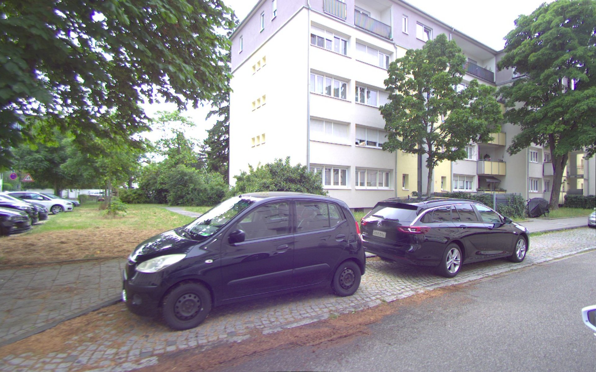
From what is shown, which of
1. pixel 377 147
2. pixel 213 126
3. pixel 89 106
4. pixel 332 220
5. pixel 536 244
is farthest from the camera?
pixel 213 126

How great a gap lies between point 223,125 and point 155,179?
17.4 metres

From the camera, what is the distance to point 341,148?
19.6 meters

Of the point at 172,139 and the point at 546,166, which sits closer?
the point at 546,166

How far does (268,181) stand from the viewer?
604 inches

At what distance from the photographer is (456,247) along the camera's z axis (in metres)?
6.23

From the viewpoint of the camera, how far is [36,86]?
355 centimetres

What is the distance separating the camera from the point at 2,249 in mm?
5909

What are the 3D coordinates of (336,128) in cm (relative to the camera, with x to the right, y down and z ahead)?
(238, -375, 1987)

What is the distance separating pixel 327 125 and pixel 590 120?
1849 centimetres

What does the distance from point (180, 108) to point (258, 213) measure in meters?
5.23

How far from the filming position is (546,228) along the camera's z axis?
43.3ft

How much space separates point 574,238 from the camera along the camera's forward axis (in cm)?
1077

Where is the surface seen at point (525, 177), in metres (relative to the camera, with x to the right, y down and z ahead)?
(20.79, -0.92, 28.25)

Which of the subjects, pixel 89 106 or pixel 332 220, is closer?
pixel 332 220

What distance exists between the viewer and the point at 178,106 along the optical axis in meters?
8.93

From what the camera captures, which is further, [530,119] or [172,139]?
[172,139]

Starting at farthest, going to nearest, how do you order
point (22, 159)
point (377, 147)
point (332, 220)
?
1. point (22, 159)
2. point (377, 147)
3. point (332, 220)

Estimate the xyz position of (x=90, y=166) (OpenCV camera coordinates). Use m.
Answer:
(-15.61, -1.57, 22.71)

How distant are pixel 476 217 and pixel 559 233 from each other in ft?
27.9

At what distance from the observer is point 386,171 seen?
22.7m

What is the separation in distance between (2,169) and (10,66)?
5.63 m

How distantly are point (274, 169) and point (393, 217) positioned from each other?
10.4 meters
